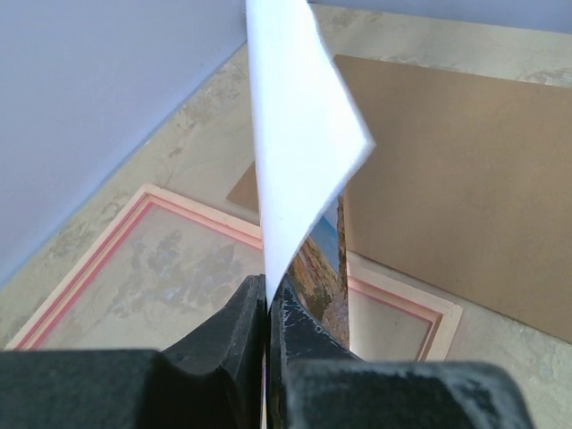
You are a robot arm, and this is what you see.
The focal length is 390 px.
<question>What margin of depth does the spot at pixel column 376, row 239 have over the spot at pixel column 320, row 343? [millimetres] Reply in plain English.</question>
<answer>The offset in depth of the spot at pixel column 376, row 239 relative to the spot at pixel column 320, row 343 is 336 mm.</answer>
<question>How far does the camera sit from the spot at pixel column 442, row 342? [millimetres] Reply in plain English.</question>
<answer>Measured from the camera, the spot at pixel column 442, row 342 is 330 mm away.</answer>
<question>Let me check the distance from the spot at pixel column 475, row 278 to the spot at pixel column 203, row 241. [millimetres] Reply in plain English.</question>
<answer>A straight line from the spot at pixel column 475, row 278 to the spot at pixel column 203, row 241 would be 309 mm long.</answer>
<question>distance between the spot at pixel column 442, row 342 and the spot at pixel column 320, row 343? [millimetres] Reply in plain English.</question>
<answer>The straight-line distance between the spot at pixel column 442, row 342 and the spot at pixel column 320, row 343 is 292 mm.</answer>
